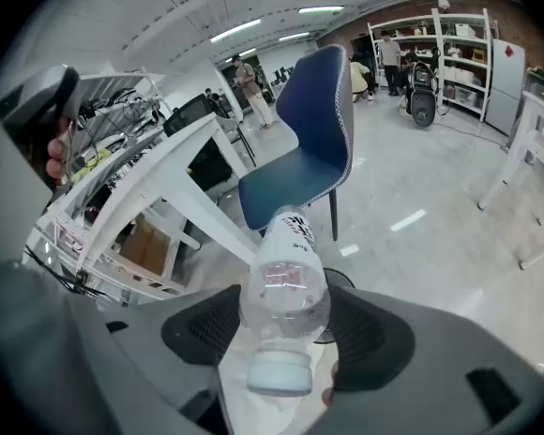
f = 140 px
Query: What's the distance to the surface at (193, 250) from the camera position?
Result: about 125.1 cm
Query: Does the camera see the surface at (365, 229) at a greater distance than the surface at (241, 153)? Yes or no?
Result: no
Query: Please report the distance between the lens and the surface at (370, 199).
Result: about 80.3 cm
Query: Need depth of the surface at (312, 168) from the camera.
Result: about 52.4 cm
Query: For my depth test, please say which of the surface at (345, 128) and the surface at (161, 141) is the farther object.
Result: the surface at (161, 141)
Query: How far is the surface at (345, 128) located from the surface at (370, 199)?
Result: about 71.3 cm
Query: What is the direct line distance between the surface at (241, 153) and the surface at (161, 141)?
Result: about 133.8 cm
